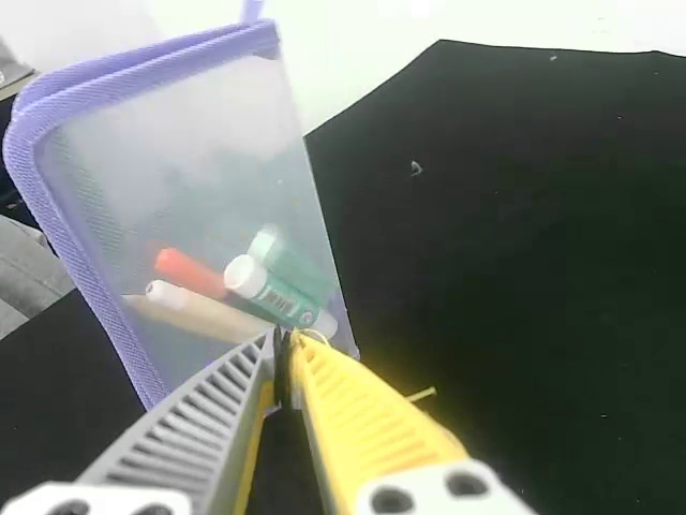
**How far does the spot at pixel <18, 392> lie from the point of view of this shot?**
15.3 inches

**depth check: the spot at pixel <392, 364> vs the spot at pixel <636, 178>, which is farther**
the spot at pixel <636, 178>

**Depth reading at the spot at pixel <585, 60>?**
22.6 inches

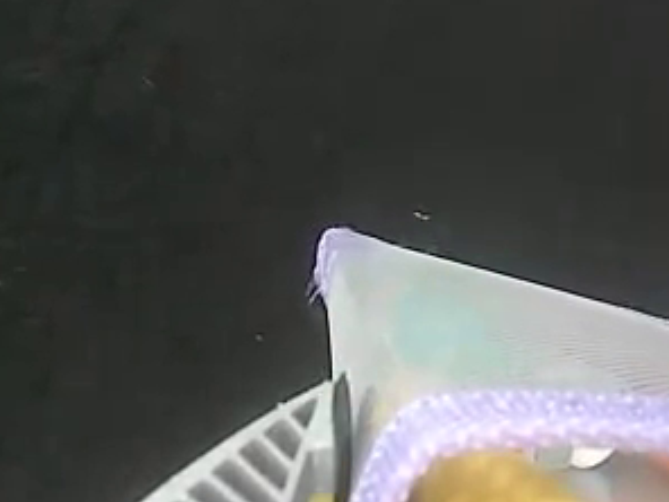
**How far does the spot at pixel <168, 308> lie from the point of view of this shot?**
11.4 inches

**Depth reading at the spot at pixel <57, 324>?**
11.1 inches

